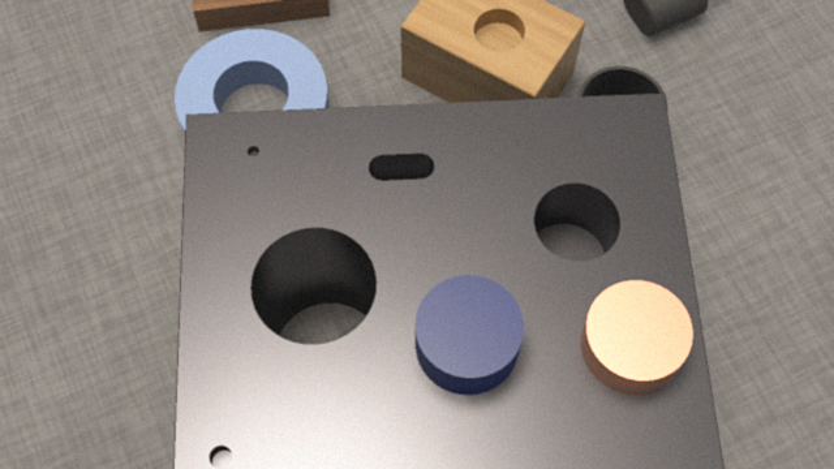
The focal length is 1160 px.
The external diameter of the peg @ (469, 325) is 34 millimetres.
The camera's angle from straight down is 24°.
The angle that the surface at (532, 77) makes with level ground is 0°.
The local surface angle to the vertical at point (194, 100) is 90°.
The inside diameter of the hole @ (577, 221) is 30 millimetres.
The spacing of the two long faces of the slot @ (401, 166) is 11 millimetres.
